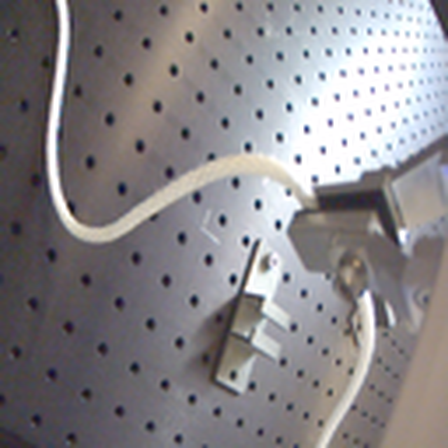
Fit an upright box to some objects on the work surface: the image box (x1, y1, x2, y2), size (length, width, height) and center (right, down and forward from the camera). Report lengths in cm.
1. silver metal bracket: [214, 242, 290, 392]; [8.8, 3.4, 2.9]; [2.7, 5.6, 27.2] cm

